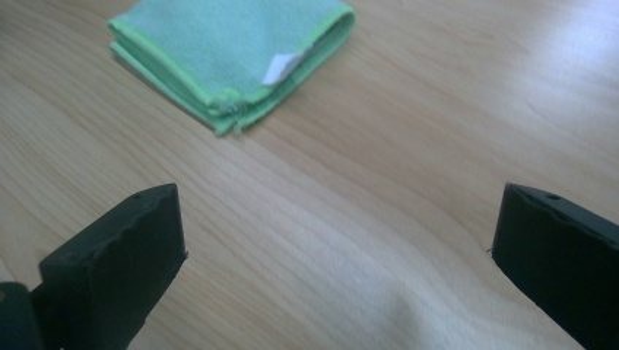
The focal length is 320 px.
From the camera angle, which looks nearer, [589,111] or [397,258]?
[397,258]

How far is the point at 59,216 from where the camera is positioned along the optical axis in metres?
0.159

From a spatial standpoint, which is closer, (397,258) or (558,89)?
(397,258)

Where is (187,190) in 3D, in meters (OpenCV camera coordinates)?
(-0.064, 0.008, 0.166)

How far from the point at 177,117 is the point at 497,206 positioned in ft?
0.609

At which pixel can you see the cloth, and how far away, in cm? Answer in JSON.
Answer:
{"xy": [234, 50], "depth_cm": 19.9}

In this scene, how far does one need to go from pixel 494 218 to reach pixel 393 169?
55mm

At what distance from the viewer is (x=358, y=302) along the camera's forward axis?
13.9cm

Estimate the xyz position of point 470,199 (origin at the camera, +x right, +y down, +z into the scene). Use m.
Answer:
(0.083, 0.013, 0.163)

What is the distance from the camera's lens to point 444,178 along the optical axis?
0.556 ft

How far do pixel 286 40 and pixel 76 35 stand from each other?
0.538 ft

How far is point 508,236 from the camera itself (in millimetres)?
83

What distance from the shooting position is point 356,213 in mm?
159

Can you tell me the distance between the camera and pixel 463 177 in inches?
6.68

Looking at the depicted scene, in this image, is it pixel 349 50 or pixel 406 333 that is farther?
pixel 349 50

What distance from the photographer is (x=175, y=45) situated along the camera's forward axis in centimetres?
20.0

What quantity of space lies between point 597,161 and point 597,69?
8.1 centimetres

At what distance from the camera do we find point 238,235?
0.154m
